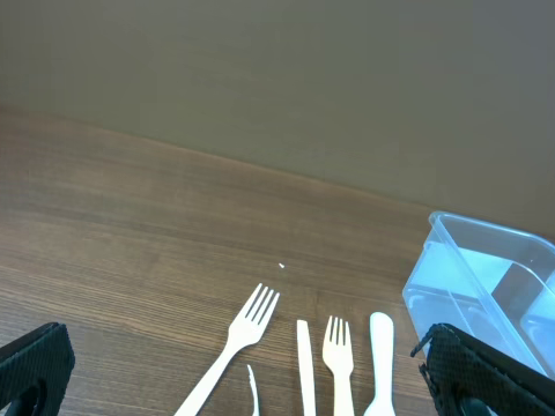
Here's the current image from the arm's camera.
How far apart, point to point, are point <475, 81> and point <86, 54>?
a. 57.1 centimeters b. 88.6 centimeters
a
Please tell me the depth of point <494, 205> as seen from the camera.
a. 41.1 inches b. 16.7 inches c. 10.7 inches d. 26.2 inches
d
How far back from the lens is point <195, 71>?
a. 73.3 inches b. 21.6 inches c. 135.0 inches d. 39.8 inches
b
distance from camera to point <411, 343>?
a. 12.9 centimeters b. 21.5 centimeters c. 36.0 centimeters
c
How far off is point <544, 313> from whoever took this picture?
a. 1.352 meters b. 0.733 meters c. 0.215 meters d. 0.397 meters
d
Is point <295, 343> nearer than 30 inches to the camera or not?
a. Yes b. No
a
